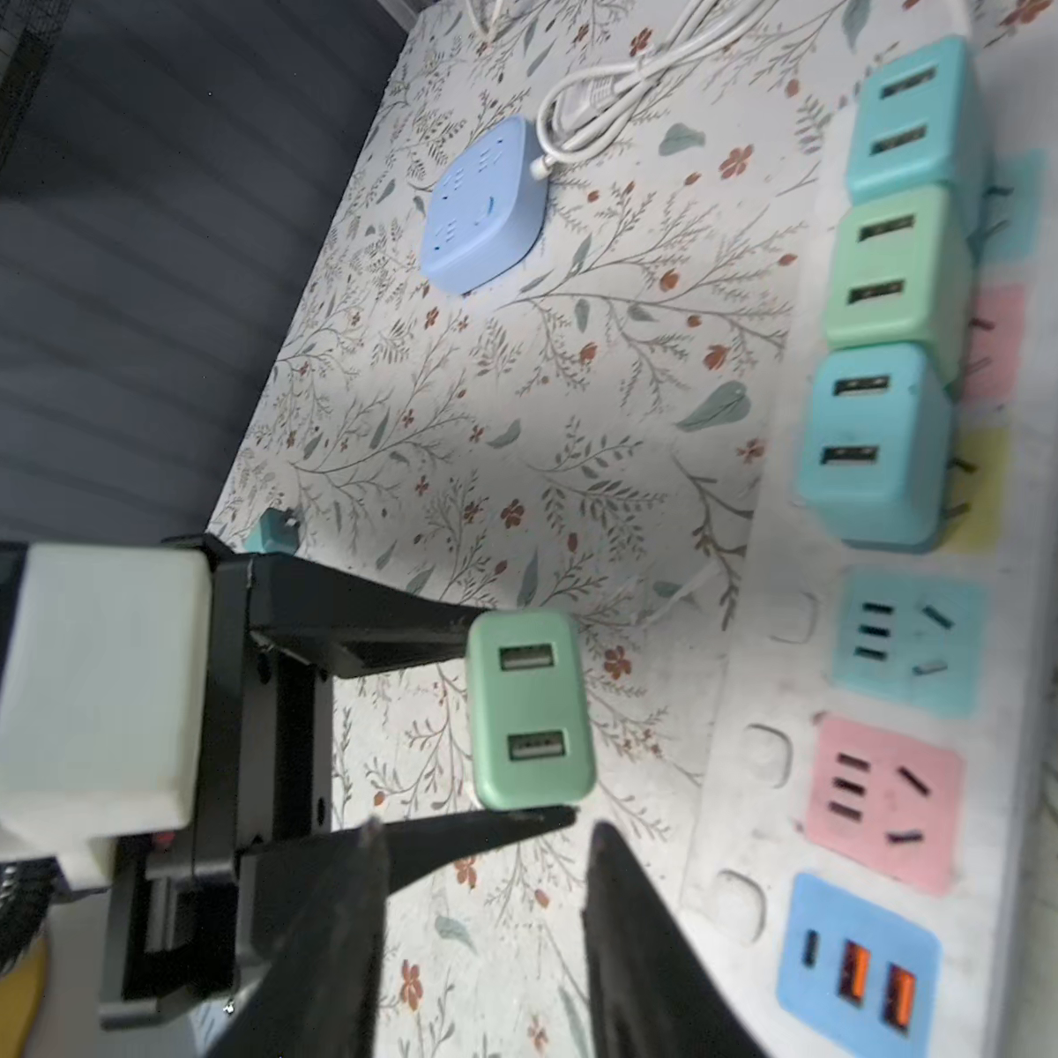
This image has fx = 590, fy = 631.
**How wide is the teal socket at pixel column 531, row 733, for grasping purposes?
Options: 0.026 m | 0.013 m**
0.026 m

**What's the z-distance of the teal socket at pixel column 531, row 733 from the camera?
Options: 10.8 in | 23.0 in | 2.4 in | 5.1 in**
5.1 in

